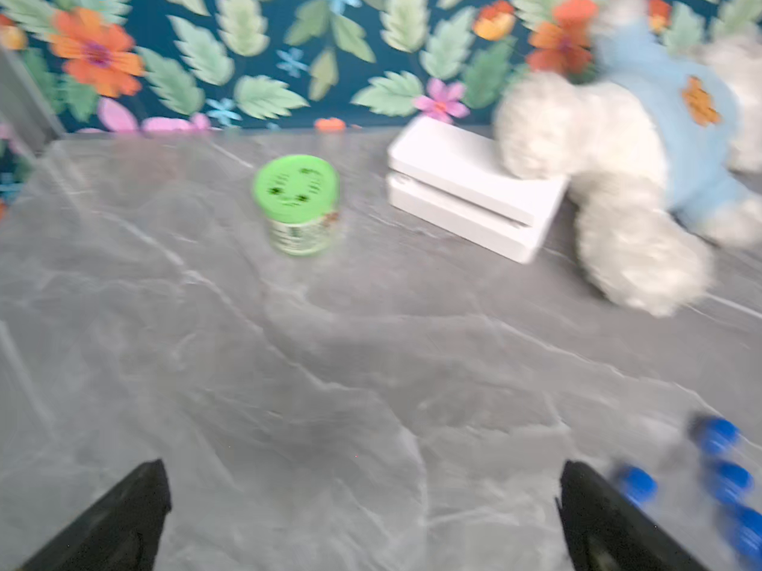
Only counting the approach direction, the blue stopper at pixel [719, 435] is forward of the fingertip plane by eleven centimetres.
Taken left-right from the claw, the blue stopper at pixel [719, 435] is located twenty-one centimetres to the right.
